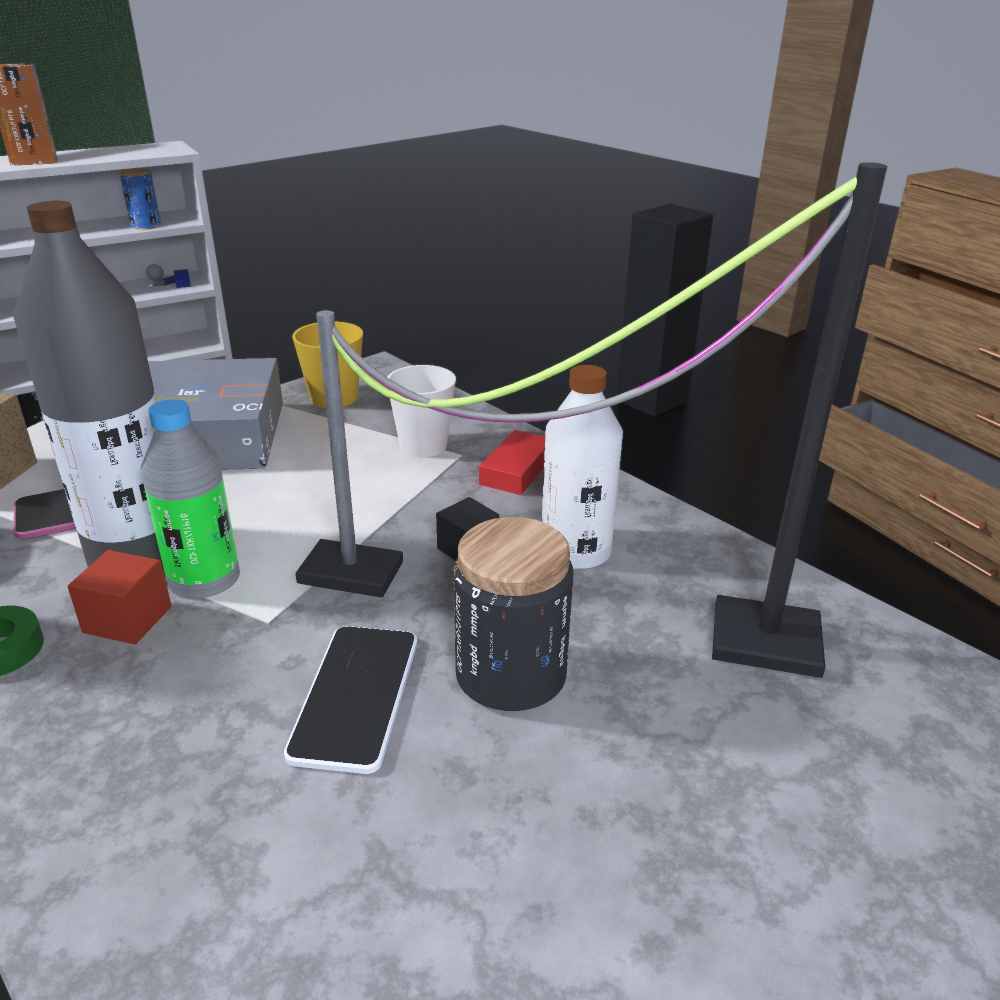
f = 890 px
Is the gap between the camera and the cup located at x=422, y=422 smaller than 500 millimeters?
no
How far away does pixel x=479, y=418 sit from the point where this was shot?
approximately 674 millimeters
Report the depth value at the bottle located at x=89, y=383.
approximately 684 millimeters
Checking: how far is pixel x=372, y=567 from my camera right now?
approximately 775 millimeters
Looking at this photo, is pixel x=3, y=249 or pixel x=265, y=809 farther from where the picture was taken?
pixel x=3, y=249
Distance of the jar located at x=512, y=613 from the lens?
approximately 598 millimeters
